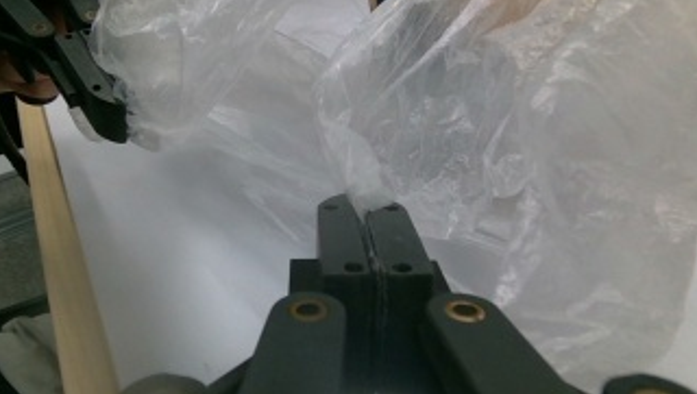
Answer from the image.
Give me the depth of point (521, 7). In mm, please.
153
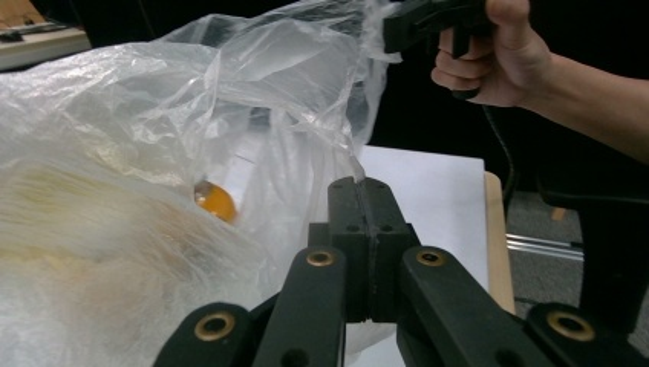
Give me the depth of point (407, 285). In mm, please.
69
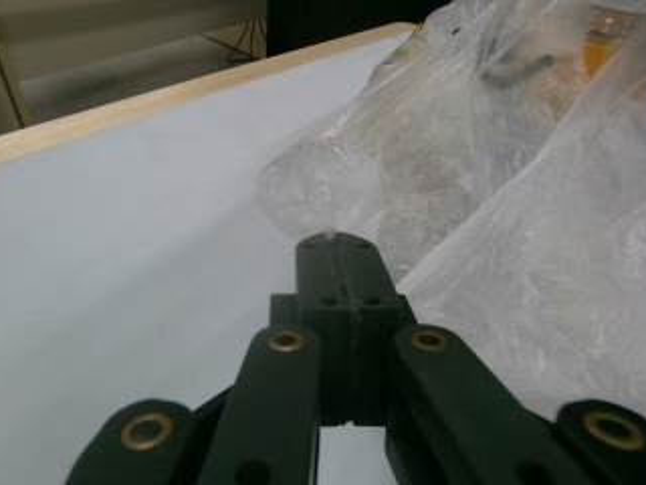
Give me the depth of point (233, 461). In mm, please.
48
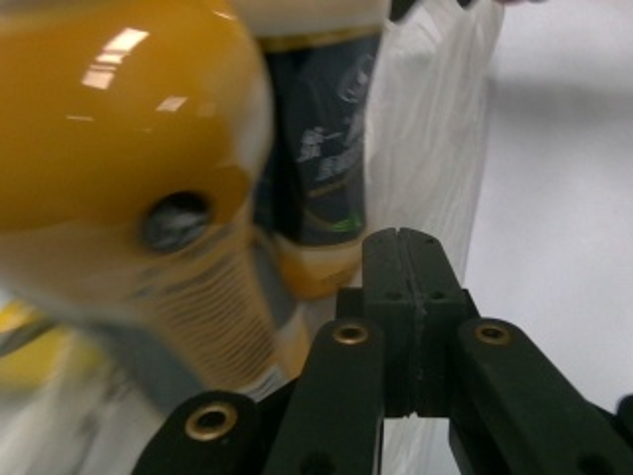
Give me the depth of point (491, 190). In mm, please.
224
